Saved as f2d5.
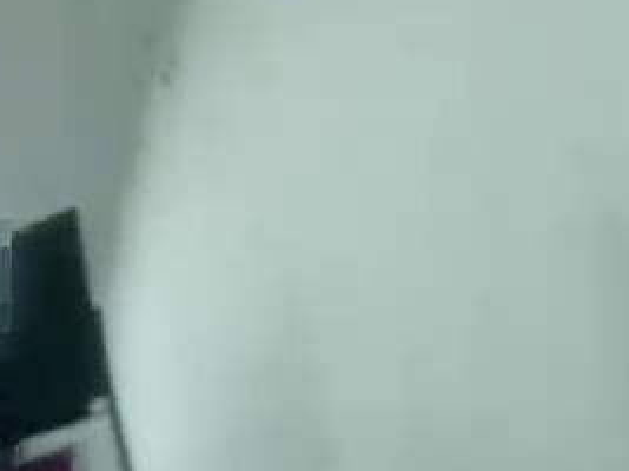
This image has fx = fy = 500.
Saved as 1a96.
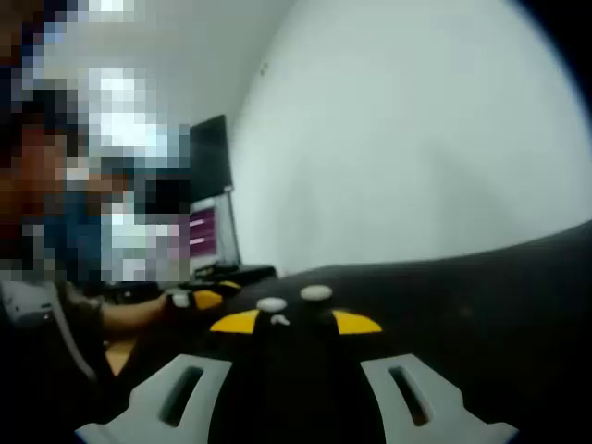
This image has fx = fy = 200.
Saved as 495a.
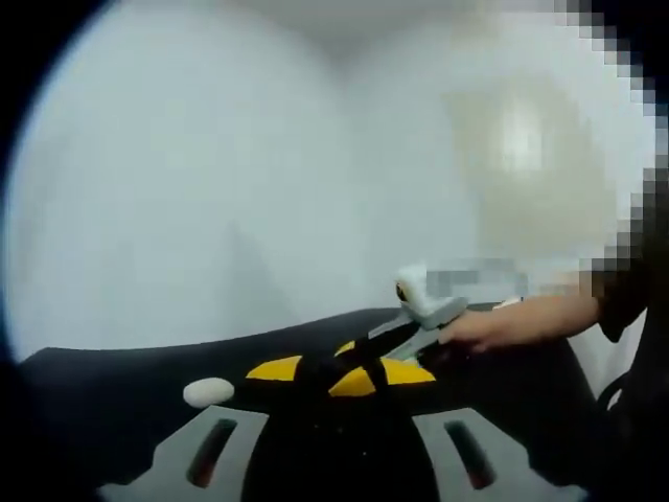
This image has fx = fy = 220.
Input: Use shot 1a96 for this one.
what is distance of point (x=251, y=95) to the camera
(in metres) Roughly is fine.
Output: 1.42
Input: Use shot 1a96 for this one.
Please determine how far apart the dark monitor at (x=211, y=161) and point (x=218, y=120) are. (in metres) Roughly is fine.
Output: 0.19
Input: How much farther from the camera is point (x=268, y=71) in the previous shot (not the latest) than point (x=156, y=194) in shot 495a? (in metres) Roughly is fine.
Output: 0.73
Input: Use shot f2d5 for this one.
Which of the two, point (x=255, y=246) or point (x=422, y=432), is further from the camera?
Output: point (x=255, y=246)
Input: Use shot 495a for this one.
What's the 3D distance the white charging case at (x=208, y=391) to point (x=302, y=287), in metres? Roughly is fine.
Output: 0.53
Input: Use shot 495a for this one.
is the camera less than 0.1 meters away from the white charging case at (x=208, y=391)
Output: No
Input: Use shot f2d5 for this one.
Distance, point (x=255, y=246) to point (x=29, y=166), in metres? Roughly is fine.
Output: 1.15
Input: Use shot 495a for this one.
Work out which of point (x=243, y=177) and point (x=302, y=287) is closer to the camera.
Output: point (x=243, y=177)
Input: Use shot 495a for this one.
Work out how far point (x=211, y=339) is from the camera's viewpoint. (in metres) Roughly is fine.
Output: 0.46
